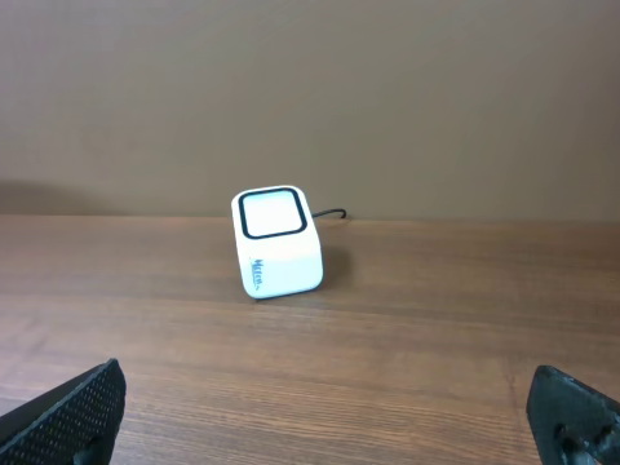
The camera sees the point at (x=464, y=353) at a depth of 361 mm.
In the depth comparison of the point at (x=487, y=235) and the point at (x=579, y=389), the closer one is the point at (x=579, y=389).
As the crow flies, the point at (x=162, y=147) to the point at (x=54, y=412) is 643 mm.
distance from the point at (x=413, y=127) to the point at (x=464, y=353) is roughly 319 mm
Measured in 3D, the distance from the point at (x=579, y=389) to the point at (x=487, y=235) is 515 mm.
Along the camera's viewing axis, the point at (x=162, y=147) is 666 mm out.
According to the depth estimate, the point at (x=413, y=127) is 561 mm from the camera.
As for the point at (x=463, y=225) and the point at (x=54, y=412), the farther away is the point at (x=463, y=225).
